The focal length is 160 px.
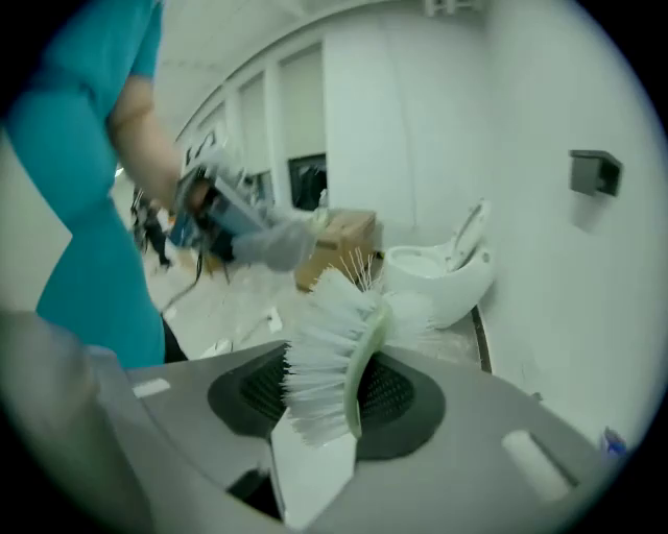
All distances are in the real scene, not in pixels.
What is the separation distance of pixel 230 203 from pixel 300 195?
2.100 m

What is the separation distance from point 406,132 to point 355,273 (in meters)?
1.286

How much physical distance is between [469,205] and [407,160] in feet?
2.174

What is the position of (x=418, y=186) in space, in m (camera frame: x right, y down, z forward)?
(0.763, -0.690, 1.199)

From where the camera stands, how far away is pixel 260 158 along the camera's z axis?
192.2cm

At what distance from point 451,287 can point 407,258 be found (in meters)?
0.379

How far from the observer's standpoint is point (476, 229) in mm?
612

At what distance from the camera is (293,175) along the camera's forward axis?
192.7 centimetres

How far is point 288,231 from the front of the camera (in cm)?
15.1

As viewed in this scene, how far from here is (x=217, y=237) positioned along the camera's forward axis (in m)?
0.156

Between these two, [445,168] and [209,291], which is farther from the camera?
[209,291]

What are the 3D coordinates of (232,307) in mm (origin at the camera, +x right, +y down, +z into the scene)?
(-895, 387, 1265)

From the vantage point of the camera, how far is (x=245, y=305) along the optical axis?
1.275 meters

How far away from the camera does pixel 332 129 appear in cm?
128.9

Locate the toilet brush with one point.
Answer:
(334, 356)

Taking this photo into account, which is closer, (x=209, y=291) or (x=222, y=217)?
(x=222, y=217)

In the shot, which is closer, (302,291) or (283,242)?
(283,242)

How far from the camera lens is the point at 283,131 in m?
1.652
